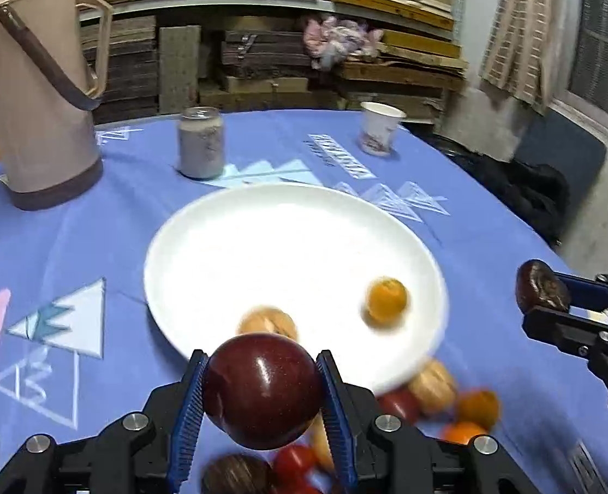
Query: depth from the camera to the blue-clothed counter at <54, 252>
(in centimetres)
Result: 30 centimetres.
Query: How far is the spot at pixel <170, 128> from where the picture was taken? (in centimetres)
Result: 58 centimetres.
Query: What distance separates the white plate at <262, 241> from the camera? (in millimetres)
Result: 339 millimetres.
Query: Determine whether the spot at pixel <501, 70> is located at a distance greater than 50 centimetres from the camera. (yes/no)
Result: Yes.
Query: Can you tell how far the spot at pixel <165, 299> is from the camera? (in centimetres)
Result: 24 centimetres.
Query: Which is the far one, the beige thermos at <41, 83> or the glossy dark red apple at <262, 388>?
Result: The beige thermos.
